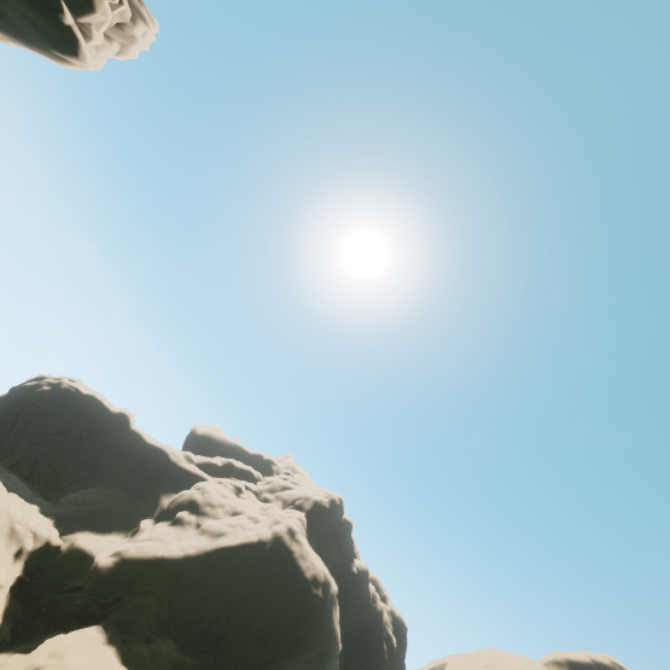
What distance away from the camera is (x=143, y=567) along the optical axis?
31.2m

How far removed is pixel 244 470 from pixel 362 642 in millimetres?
28162

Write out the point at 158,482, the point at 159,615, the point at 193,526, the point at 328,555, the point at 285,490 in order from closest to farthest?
the point at 159,615 → the point at 193,526 → the point at 158,482 → the point at 328,555 → the point at 285,490

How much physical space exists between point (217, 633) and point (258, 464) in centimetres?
3147

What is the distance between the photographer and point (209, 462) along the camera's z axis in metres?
52.4

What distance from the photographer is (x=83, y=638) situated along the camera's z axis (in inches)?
952

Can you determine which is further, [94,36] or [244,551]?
[244,551]

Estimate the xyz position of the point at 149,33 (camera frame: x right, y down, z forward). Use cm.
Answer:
(-1135, -1837, 2382)

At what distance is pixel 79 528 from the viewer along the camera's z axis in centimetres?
3368

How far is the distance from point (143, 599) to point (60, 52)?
36.0 m

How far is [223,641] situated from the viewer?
32.0m

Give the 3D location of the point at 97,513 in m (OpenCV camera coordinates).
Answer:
(-22.75, 17.07, 36.83)

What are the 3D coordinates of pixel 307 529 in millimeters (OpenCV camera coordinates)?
(-3400, 23413, 46261)

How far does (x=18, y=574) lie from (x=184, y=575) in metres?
11.6

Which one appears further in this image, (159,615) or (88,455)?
(88,455)

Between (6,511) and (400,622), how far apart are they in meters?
57.2

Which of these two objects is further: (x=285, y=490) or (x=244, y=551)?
(x=285, y=490)

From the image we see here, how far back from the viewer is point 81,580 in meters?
29.7

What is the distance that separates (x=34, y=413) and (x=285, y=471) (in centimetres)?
3617

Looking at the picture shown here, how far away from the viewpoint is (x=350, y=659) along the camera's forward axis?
49112 mm

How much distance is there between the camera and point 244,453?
6538 cm

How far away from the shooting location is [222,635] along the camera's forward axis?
3218cm

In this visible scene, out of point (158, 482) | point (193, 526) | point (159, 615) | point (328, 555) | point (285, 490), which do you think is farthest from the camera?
point (285, 490)
